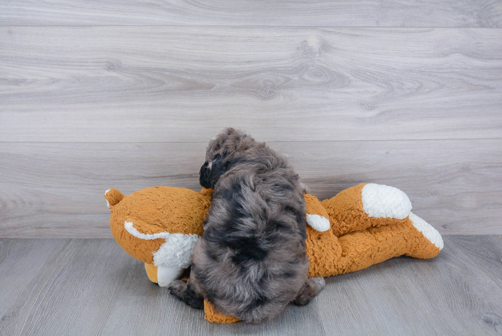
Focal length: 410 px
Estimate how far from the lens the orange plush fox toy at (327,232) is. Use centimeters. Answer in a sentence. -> Relative to the camera, the orange plush fox toy at (327,232) sits at a depth of 73.2 centimetres.
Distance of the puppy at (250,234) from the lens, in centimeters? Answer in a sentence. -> The puppy at (250,234) sits 58.9 centimetres from the camera.
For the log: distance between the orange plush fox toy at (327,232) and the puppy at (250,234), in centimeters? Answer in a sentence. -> From the orange plush fox toy at (327,232) to the puppy at (250,234) it is 19.9 centimetres.
